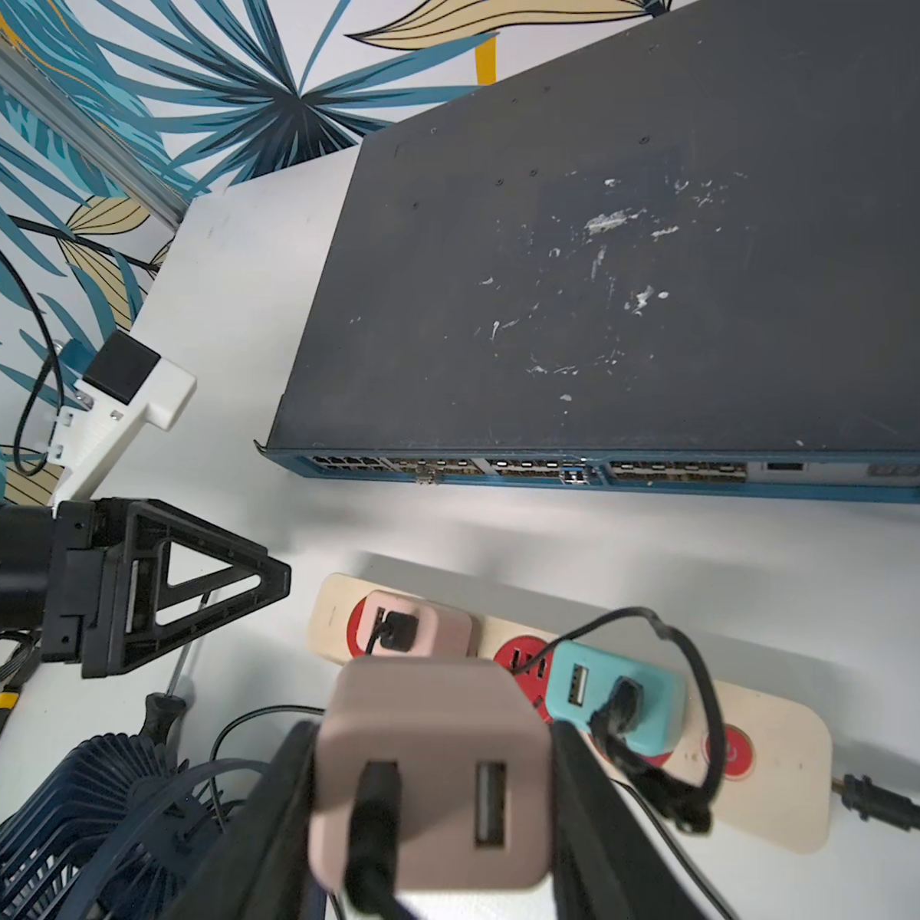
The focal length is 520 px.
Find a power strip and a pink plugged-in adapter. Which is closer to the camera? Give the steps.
Power strip: pixel (773, 803), depth ~ 18.3 cm
Pink plugged-in adapter: pixel (440, 717), depth ~ 8.3 cm
Comparison: 8.3 < 18.3
Answer: pink plugged-in adapter
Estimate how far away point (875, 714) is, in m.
0.197
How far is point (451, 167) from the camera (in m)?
0.383
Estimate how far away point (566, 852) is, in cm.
8.3
